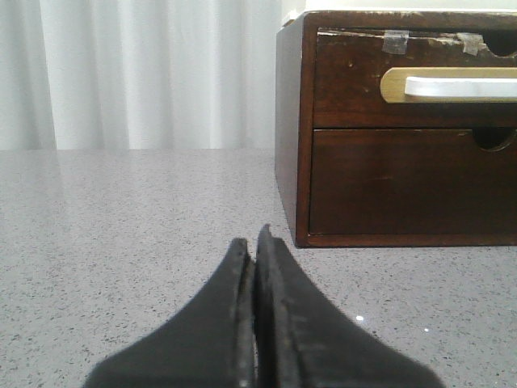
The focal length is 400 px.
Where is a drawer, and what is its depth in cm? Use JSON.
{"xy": [392, 182], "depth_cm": 35.7}
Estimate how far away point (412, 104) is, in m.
0.34
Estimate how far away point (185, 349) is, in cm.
6.2
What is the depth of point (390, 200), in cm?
36.2
